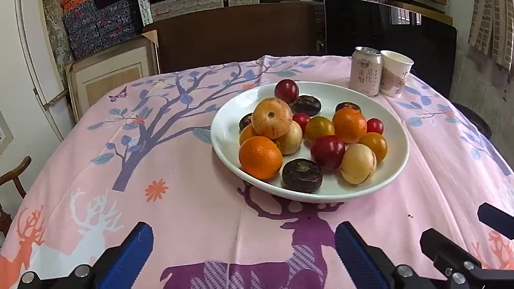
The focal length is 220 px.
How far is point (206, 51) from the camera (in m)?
1.04
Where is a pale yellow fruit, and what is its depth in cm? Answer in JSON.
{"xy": [358, 166], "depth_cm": 19.5}
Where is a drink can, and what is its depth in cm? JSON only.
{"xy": [366, 60], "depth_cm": 33.4}
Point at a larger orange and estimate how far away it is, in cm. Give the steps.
Pixel: (259, 155)
Opposite edges: (240, 146), (279, 168)
Span in the image = √((279 − 240)² + (168 − 146)²) = 45 px
Real span ≈ 4.4 cm
Depth = focal length × real span / span in the image = 220 × 4.4 / 45 = 21.5 cm
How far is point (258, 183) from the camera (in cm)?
19.7
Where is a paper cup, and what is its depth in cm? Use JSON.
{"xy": [398, 65], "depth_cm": 31.6}
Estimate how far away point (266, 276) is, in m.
0.17
